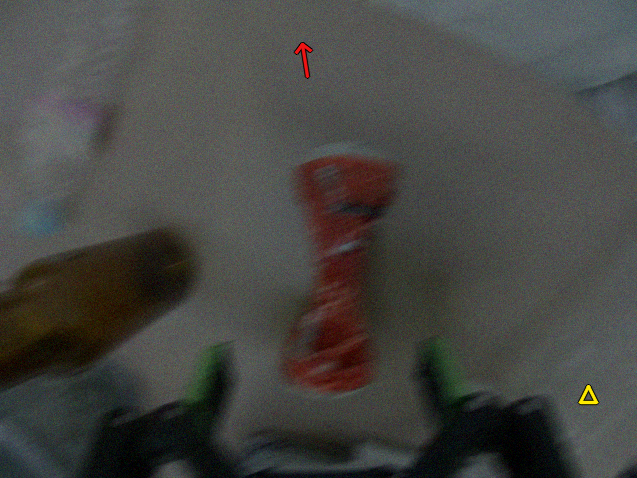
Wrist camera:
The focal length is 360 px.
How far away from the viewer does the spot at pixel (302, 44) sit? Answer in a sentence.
Seen from the camera, the spot at pixel (302, 44) lies at a depth of 0.201 meters.
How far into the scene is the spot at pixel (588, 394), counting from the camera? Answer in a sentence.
The range from the camera to the spot at pixel (588, 394) is 0.218 meters.
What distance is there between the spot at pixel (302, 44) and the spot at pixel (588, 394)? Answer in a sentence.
From the spot at pixel (302, 44) to the spot at pixel (588, 394) it is 0.338 meters.
